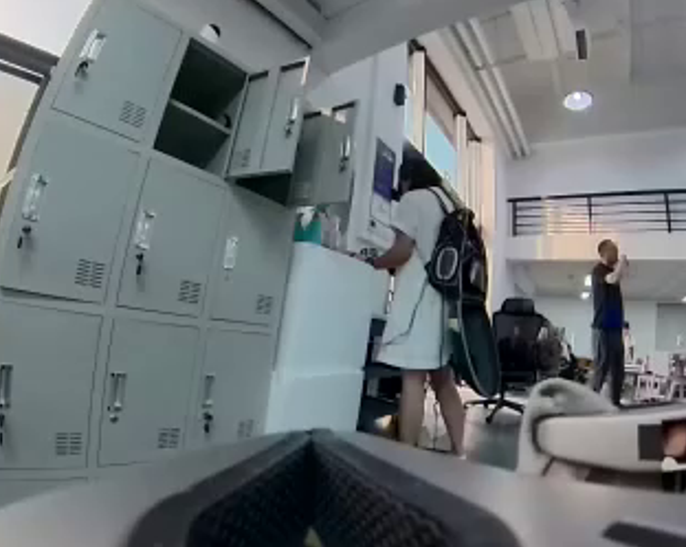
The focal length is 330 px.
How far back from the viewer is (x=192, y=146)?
1094 mm

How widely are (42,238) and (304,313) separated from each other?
878mm

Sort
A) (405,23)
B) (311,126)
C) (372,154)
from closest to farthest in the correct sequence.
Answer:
(311,126) → (405,23) → (372,154)

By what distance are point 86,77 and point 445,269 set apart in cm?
152.0

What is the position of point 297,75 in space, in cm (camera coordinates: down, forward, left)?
(-65.1, 98.3, 13.7)

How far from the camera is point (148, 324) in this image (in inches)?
32.10

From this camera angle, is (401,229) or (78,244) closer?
(78,244)

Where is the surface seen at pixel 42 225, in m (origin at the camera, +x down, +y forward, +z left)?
(-0.116, 0.593, 0.699)

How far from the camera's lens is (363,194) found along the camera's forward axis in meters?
2.489

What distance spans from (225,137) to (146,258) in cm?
53.6

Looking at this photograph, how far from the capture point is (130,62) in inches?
28.83

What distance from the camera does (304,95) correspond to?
0.966 meters

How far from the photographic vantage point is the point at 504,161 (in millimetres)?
6476

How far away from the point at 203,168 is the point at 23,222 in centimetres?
67.4

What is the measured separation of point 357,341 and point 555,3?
5.180 metres

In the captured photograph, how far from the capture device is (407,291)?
1.592 metres

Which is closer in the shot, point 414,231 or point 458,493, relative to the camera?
point 458,493

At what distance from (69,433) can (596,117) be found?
302.31 inches

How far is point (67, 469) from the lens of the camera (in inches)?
23.91

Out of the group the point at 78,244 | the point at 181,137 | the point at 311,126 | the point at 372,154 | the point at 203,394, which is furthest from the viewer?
the point at 372,154

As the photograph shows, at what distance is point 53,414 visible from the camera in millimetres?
600

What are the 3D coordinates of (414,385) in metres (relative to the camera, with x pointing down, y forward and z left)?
(0.533, 1.529, -0.345)

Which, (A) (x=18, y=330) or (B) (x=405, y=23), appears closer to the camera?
(A) (x=18, y=330)
